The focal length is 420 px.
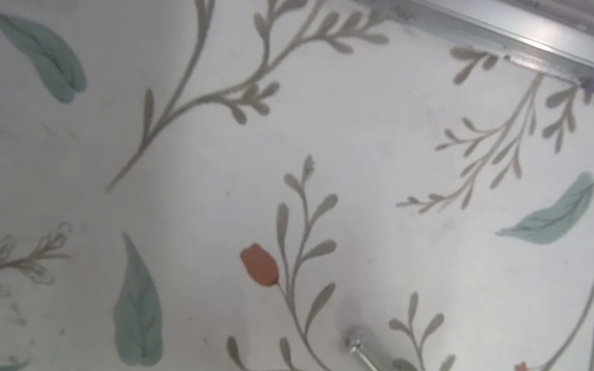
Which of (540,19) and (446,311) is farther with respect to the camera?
(540,19)

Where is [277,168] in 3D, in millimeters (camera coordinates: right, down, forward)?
(-4, -4, 108)

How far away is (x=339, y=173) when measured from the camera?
10.7 cm

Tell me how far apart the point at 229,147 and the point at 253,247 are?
0.078 feet

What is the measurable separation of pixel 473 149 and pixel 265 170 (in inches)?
2.10

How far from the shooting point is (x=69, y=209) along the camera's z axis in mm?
111

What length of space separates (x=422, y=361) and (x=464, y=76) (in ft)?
0.231

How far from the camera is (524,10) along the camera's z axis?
0.149 meters

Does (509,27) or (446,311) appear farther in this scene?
(509,27)

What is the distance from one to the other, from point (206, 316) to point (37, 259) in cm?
4.3

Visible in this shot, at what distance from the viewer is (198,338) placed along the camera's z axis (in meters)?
0.110

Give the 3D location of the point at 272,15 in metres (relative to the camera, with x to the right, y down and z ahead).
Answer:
(-0.005, -0.037, 0.107)

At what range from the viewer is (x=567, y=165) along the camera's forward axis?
0.103m

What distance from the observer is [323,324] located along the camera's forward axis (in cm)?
10.8

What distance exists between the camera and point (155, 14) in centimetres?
10.8

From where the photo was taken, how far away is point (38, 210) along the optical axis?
0.112 meters

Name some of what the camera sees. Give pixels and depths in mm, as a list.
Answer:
- lone pin-like screw (370,359): 107 mm

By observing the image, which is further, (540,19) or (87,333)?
(540,19)
